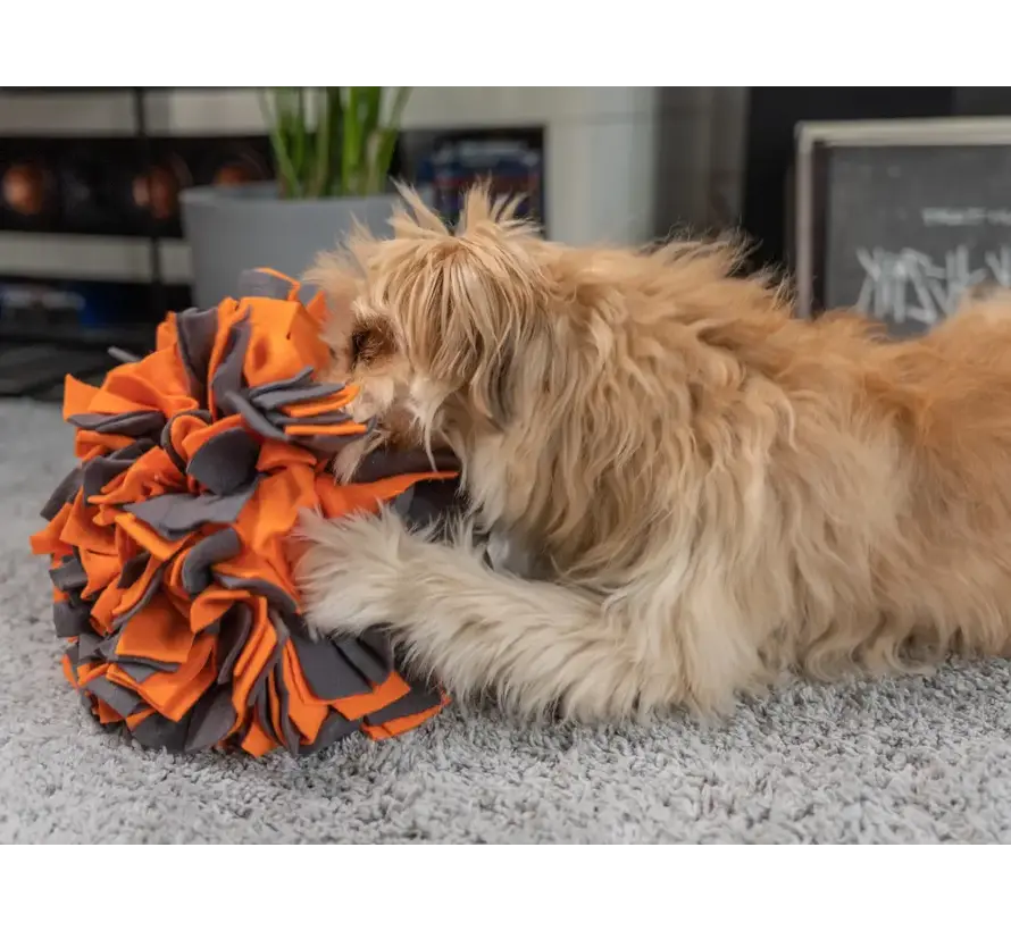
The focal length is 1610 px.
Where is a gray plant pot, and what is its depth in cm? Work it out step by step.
Position in the image: (266, 232)
Endpoints: (191, 245), (427, 198)
Span in pixels = √((427 − 191)² + (245 − 198)²) = 241 px
Physical span ≈ 21.0 cm
Depth = focal length × physical span ÷ span in pixels = 1610 × 21.0 ÷ 241 = 140.3 cm
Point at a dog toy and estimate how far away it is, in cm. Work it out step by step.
Position in the image: (223, 536)
Endpoints: (209, 311), (233, 744)
Span in pixels = √((233 − 209)² + (744 − 311)²) = 434 px
Physical span ≈ 23.6 cm
Depth = focal length × physical span ÷ span in pixels = 1610 × 23.6 ÷ 434 = 87.5 cm
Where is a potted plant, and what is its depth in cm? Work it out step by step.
Position in the image: (305, 187)
Endpoints: (193, 285), (407, 85)
Span in pixels = √((407 − 193)² + (285 − 85)²) = 293 px
Physical span ≈ 26.3 cm
Depth = focal length × physical span ÷ span in pixels = 1610 × 26.3 ÷ 293 = 144.5 cm
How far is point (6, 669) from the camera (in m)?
0.96
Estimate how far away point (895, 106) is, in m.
1.47
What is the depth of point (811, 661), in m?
0.93
